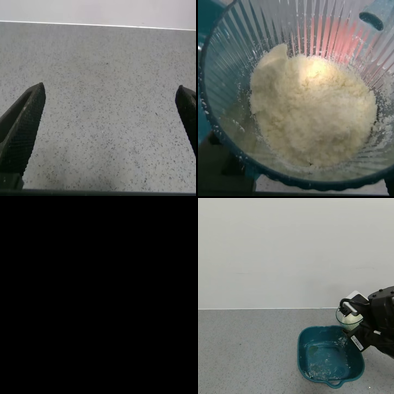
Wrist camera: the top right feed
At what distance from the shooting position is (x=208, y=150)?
0.253ft

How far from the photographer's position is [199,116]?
251 millimetres

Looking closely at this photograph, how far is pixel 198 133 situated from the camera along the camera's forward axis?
0.246 m

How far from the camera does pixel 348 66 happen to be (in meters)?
0.124

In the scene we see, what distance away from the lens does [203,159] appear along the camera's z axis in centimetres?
7.3

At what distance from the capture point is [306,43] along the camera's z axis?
0.124 meters
